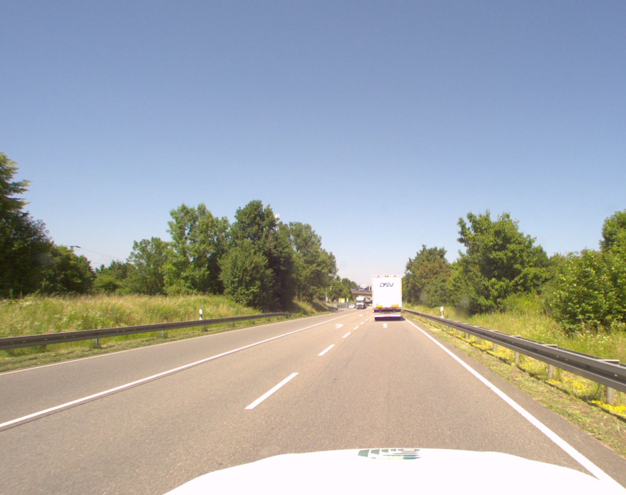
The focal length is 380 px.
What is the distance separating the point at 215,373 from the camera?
8648 millimetres

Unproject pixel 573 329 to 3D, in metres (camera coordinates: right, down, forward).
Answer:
(8.67, 2.61, 11.20)

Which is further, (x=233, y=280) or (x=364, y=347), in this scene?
(x=233, y=280)

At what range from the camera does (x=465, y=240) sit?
26900mm

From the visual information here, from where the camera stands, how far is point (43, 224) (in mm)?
30409

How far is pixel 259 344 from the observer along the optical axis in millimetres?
14962

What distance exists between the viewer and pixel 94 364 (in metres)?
11.3

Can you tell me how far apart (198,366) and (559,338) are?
982cm

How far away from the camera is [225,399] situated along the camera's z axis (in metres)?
6.26

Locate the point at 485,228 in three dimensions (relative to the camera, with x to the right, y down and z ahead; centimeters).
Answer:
(1231, -143, 2588)

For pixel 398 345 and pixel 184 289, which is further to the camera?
pixel 184 289

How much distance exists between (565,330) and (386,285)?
21535 millimetres

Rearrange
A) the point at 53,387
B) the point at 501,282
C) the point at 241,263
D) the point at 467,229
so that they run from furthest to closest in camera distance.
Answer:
1. the point at 241,263
2. the point at 467,229
3. the point at 501,282
4. the point at 53,387

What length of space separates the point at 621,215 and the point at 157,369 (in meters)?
40.0

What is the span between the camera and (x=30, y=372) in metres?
10.3

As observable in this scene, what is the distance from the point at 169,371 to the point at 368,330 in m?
13.8

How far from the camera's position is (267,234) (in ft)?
154

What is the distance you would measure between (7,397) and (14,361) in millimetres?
4837

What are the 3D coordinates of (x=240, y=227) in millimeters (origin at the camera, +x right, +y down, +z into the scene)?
(-8277, -2203, 49969)

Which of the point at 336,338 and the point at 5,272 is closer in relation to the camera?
the point at 336,338

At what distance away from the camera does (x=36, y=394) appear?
753 centimetres

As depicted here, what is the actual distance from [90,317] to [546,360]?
18.9 m

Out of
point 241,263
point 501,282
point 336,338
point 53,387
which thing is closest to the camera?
point 53,387
